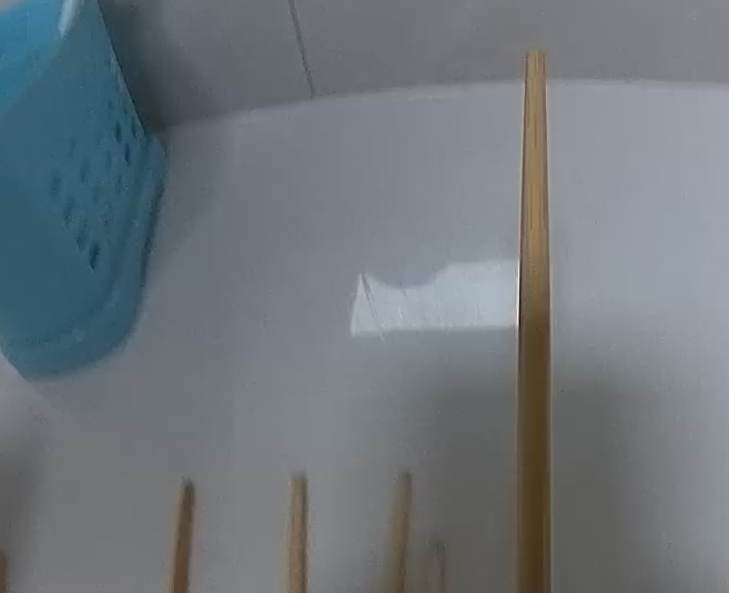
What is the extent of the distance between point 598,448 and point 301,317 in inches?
5.49

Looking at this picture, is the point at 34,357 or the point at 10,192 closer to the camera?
the point at 10,192

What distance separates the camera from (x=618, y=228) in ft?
0.987

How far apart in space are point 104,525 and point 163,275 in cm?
12.9

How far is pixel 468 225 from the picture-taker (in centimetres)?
31.7

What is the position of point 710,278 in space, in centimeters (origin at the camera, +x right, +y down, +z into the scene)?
(15.0, -1.3, 27.4)

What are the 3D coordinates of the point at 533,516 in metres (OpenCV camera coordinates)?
(0.031, 0.041, 0.119)

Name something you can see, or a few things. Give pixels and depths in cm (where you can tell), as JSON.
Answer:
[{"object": "holder", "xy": [36, 186], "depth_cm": 25.5}, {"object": "lighter chopstick", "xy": [532, 319]}]

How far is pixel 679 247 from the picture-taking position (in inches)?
11.33

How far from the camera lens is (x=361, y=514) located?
0.783 ft

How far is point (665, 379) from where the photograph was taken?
0.247 m

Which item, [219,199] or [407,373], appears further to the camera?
[219,199]

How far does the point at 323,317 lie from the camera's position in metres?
0.300

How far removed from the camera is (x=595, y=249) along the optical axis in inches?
11.60

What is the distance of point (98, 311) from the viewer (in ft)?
1.003

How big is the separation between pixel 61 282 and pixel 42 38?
0.151m

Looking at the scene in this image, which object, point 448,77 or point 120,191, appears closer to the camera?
point 120,191

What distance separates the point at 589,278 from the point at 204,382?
17.2 centimetres
